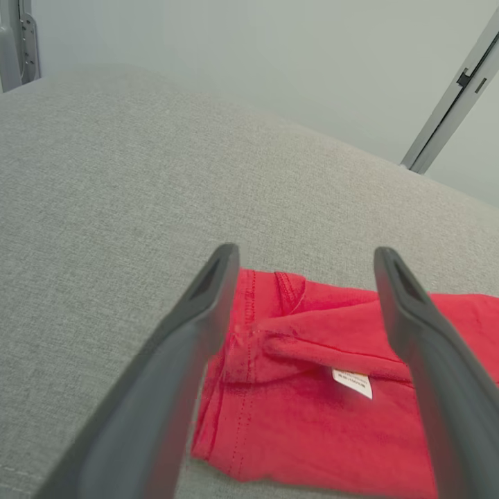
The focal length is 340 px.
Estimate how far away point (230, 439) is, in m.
0.173
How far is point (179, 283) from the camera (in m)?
0.232
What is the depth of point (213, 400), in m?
0.184
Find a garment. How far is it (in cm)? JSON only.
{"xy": [292, 428], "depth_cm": 19.1}
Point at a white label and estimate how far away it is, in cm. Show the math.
Position in the image: (347, 378)
Opposite edges: (332, 369), (370, 388)
Span in the image = sqrt((370 - 332)^2 + (388 - 369)^2) = 42 px
Physical span: about 2.6 cm
Distance = focal length * physical span / span in the image = 340 * 2.6 / 42 = 21.0 cm
